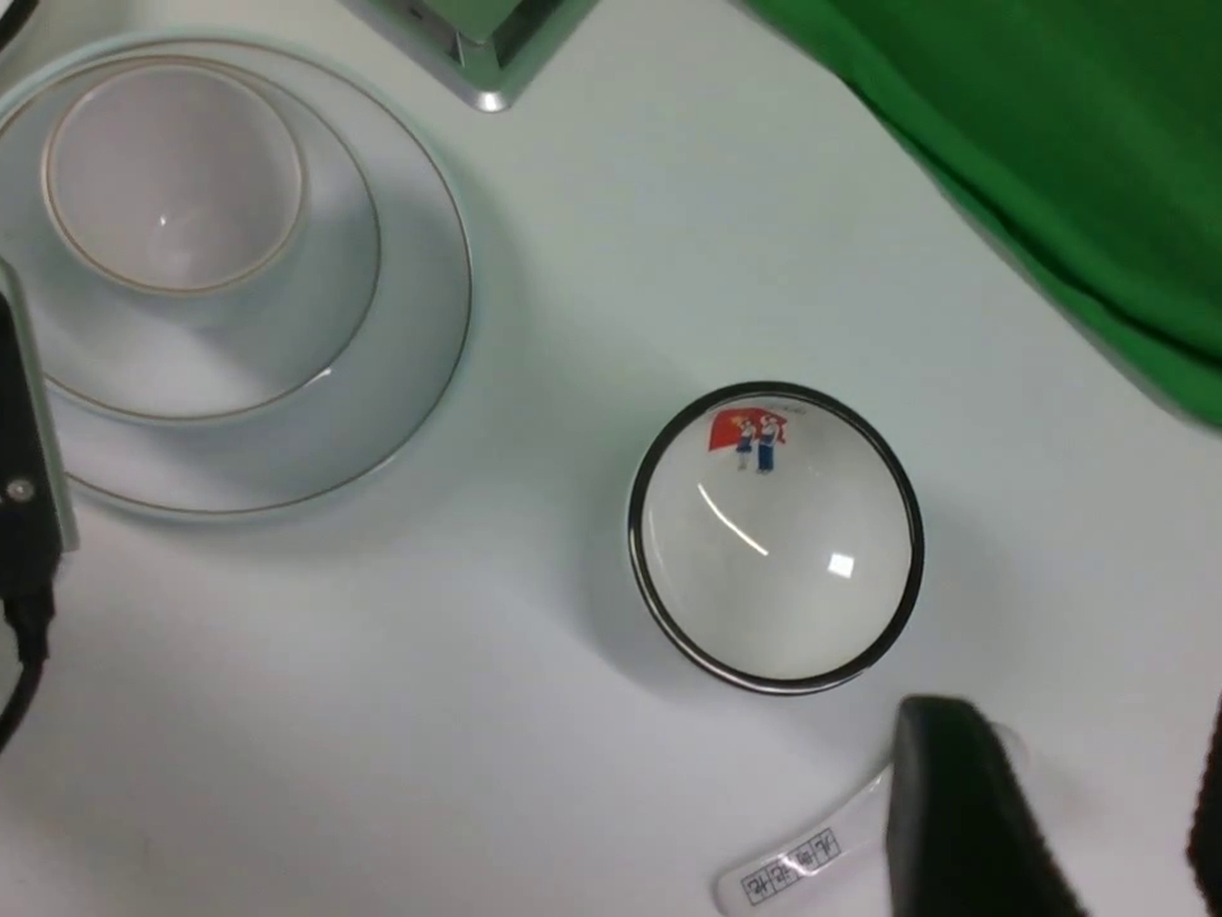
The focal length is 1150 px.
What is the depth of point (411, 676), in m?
0.42
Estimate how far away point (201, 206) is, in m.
0.40
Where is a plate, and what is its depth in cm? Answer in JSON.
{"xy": [161, 358], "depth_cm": 40.6}
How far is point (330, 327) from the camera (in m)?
0.42
